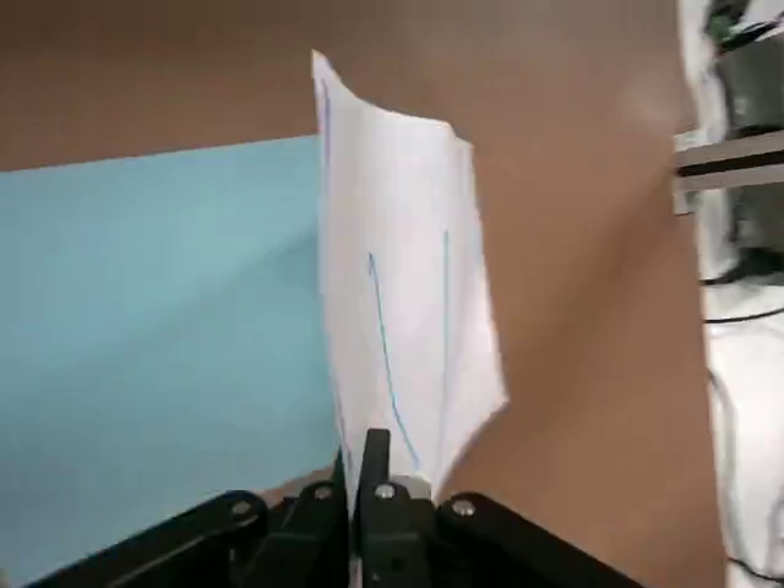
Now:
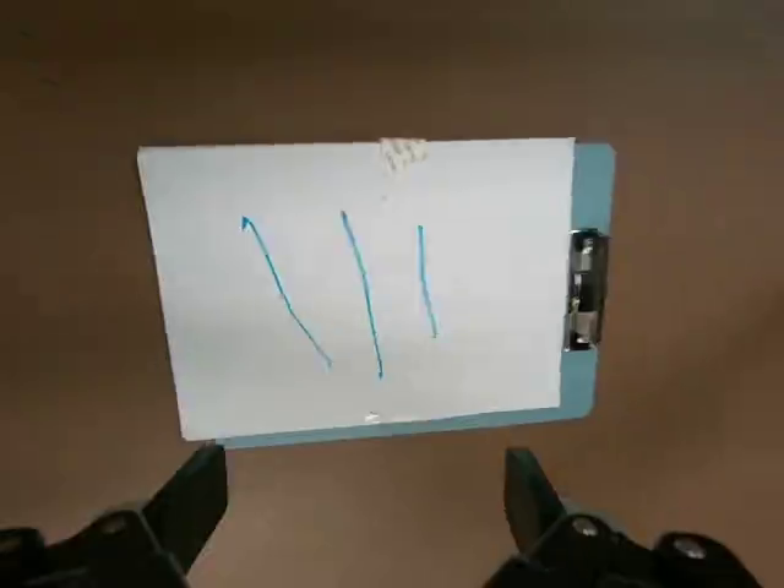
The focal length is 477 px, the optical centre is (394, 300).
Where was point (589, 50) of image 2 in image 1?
[373, 32]
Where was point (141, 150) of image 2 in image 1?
out of view
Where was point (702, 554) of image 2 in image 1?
on the gripper
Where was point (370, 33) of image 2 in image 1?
[117, 23]
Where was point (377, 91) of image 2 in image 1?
[143, 90]
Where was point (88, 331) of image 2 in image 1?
out of view
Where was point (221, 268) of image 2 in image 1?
out of view
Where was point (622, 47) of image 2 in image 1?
[404, 27]
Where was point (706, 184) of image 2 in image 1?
[514, 153]
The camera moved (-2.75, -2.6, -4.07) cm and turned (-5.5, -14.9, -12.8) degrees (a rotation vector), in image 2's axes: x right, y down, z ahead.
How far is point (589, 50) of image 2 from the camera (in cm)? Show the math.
Same point in image 1: (373, 32)
Lens distortion: small
Without the rotation = (373, 32) rotated by (5.5, 14.9, 12.8) degrees = (573, -28)
Shift in y = -28 - 50 = -78 px
Pixels from centre = -28 - 300 = -328 px
Depth = (focal length * move down - pixels from centre * move ahead) / shift = (477 * (-2.6) - (-328) * (-4.07)) / (-78) = (-1240.2 - 1334.96) / (-78) = -2575.16 / (-78) = 33.0 cm
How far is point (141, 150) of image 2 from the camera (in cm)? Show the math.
Same point in image 1: out of view, so can't triangulate
Depth ≈ 30.6 cm
